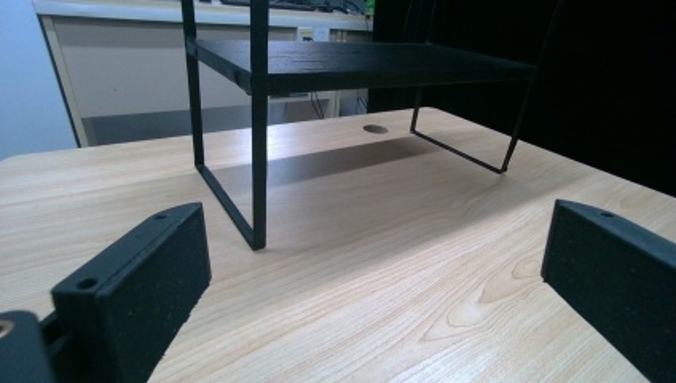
[request] How far does the surface at x=381, y=364 lie from the point of view of this shot?
A: 27.9 cm
B: 44.4 cm
C: 70.7 cm
[reply] A
[request] How far does the surface at x=630, y=158 lie from the point of view of this shot?
A: 162.6 cm
B: 105.0 cm
[reply] B
[request] How far does the surface at x=351, y=337 lie from the point of view of this shot?
A: 30.0 cm
B: 15.1 cm
[reply] A
[request] How far does the surface at x=510, y=75 lie from the point of view of this shot?
A: 27.5 cm
B: 14.3 cm
C: 52.9 cm
[reply] C
[request] How far does the surface at x=349, y=37 lie from the point of view of this shot?
A: 87.8 cm
B: 41.0 cm
C: 187.9 cm
[reply] C
